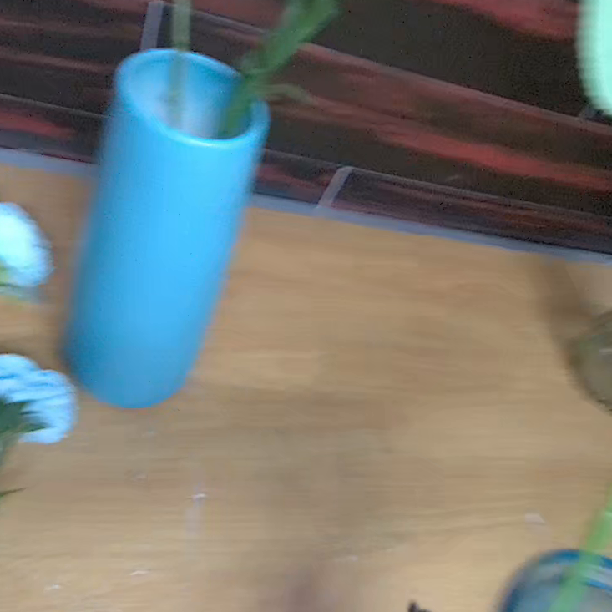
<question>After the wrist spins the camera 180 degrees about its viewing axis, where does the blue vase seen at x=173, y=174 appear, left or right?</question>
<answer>Right</answer>
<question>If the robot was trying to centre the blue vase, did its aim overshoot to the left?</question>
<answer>No</answer>
